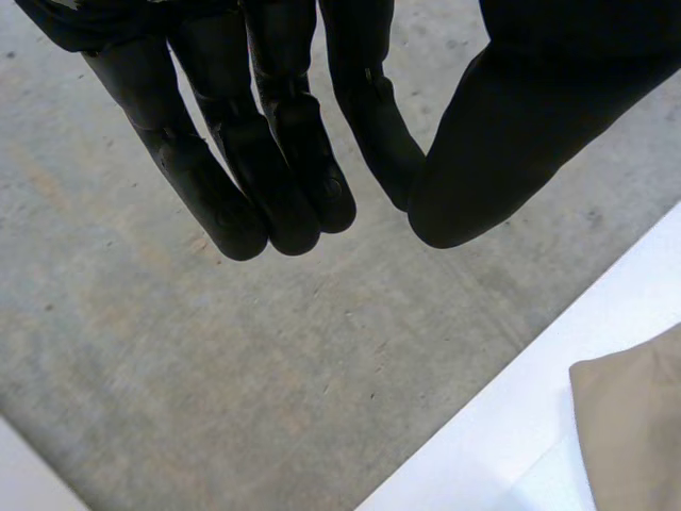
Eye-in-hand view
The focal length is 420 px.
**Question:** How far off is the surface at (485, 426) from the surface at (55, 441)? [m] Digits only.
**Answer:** 0.552

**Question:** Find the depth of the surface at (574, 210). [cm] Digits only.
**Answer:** 61.5

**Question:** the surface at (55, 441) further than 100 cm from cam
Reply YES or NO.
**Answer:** NO

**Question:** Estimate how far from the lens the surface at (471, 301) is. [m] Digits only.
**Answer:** 0.597

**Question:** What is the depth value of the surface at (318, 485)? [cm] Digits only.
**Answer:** 57.2

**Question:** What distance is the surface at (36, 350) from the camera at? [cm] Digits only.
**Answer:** 52.9

